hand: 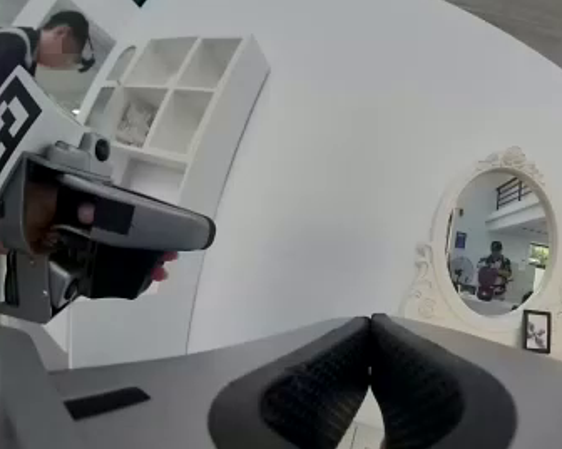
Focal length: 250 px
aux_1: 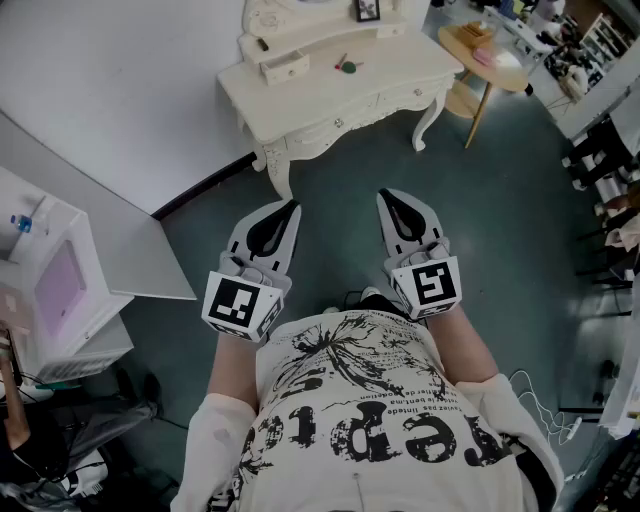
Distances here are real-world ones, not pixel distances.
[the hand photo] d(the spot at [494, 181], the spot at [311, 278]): 874 millimetres.
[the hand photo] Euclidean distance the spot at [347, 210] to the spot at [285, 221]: 278 millimetres.
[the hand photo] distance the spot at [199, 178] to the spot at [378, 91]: 903 millimetres.
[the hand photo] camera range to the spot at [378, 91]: 1020 millimetres.
